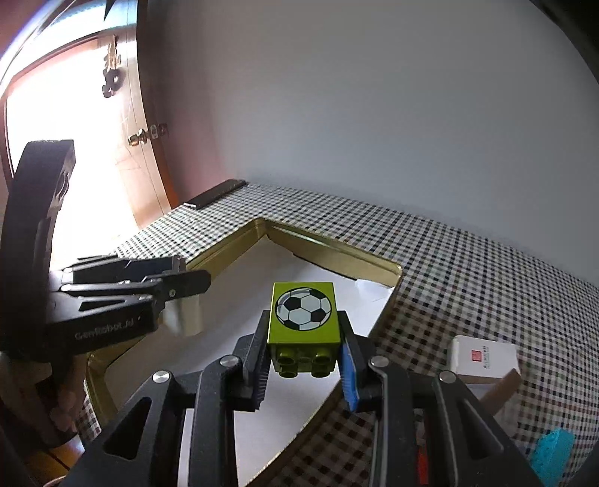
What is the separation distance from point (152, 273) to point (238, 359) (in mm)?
131

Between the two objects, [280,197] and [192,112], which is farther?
[192,112]

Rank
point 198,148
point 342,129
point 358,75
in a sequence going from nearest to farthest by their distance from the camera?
point 358,75 → point 342,129 → point 198,148

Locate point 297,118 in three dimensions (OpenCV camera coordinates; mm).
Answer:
(-8, -291, 418)

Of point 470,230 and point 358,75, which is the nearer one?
point 358,75

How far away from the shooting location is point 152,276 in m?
0.123

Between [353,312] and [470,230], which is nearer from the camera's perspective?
[353,312]

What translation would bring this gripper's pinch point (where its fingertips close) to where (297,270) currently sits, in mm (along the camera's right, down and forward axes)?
(-6, -21, 143)

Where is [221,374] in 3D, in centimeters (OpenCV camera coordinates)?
(-2.7, 4.0, 6.8)

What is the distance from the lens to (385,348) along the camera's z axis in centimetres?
18.9

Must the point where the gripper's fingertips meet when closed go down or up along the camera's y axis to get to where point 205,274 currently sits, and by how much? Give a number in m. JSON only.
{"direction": "up", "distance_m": 0.024}

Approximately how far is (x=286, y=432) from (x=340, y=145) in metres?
0.446

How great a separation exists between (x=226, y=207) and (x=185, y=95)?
1.653 ft

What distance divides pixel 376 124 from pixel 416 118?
0.076 meters

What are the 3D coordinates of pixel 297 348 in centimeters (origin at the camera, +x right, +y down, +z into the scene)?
(-0.2, 3.8, 9.2)

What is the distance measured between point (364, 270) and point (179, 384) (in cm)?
19.9

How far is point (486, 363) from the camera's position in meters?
0.131

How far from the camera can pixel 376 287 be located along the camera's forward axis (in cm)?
22.4

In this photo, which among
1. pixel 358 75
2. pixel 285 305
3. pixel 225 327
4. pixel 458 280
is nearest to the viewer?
pixel 285 305

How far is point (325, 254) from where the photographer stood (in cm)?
25.7

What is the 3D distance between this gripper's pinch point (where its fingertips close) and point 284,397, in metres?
0.081

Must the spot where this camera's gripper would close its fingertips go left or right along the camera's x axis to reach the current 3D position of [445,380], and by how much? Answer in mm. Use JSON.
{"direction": "right", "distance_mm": 49}

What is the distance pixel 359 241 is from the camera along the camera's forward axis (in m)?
0.324

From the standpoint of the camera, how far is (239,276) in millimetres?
266

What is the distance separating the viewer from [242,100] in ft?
1.516

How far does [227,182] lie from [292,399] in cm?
55.6

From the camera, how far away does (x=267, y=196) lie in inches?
18.96
